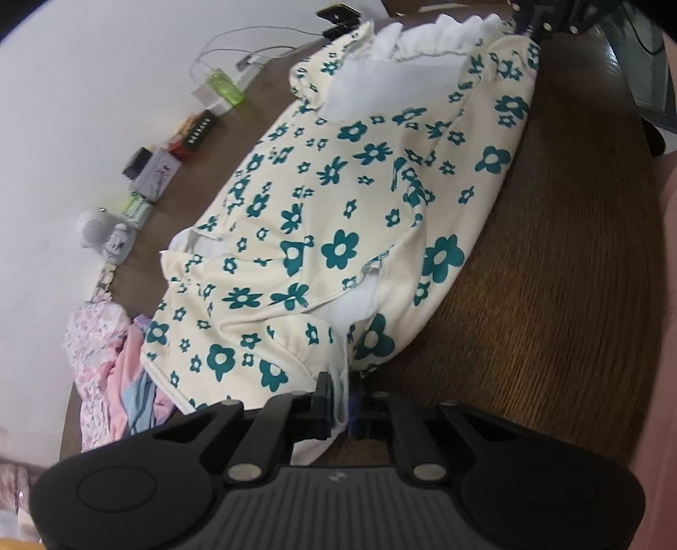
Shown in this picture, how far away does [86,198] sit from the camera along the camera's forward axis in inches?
18.63

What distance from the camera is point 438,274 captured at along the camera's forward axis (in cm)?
17.7

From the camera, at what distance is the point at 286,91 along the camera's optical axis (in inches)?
16.66

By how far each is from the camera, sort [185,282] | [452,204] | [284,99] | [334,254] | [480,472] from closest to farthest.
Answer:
[480,472]
[452,204]
[334,254]
[185,282]
[284,99]

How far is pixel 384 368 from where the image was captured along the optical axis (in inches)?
6.93

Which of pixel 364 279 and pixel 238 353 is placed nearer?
pixel 364 279

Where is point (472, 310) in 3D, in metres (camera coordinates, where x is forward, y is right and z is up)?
(0.162, 0.073, -0.001)

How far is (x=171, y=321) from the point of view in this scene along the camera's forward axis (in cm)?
27.4

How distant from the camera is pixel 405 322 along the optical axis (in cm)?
17.5

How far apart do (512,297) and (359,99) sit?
0.269m

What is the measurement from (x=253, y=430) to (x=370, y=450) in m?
0.103

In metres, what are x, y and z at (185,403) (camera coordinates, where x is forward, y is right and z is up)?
(0.228, -0.125, -0.077)

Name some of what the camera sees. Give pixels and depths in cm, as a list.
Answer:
- floral garment [339, 212]: 23.5 cm
- bench [550, 296]: 14.0 cm
- pink clothes [105, 359]: 27.6 cm

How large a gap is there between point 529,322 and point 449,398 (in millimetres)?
57

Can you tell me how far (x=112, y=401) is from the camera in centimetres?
25.1

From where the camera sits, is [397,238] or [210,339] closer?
[397,238]

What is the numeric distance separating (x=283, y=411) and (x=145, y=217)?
0.621 meters

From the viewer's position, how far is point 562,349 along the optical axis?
12.8 centimetres
